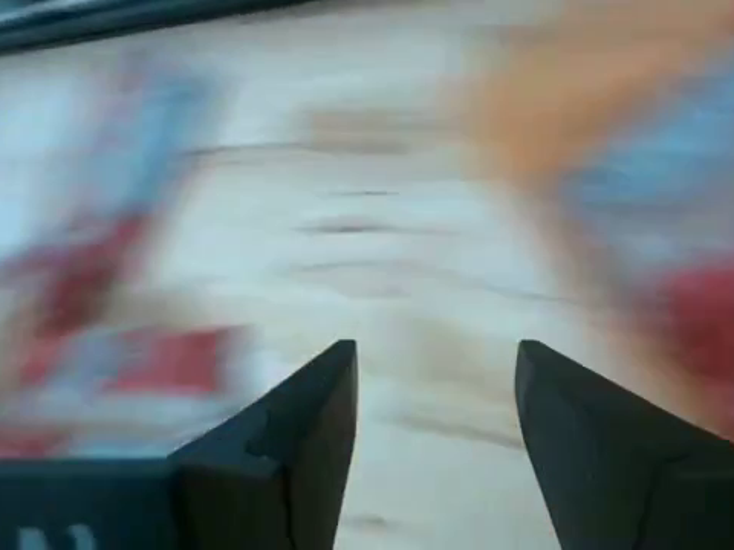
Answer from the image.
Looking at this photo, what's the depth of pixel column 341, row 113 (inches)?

Roughly 12.0 in from the viewpoint.

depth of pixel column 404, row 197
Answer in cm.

Maybe 27.6 cm.

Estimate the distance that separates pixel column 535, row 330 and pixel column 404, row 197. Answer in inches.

Roughly 4.0 in in a straight line.

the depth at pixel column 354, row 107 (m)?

Roughly 0.302 m.

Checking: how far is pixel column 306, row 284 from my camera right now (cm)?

About 29.7 cm from the camera.

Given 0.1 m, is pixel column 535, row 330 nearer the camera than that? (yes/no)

No

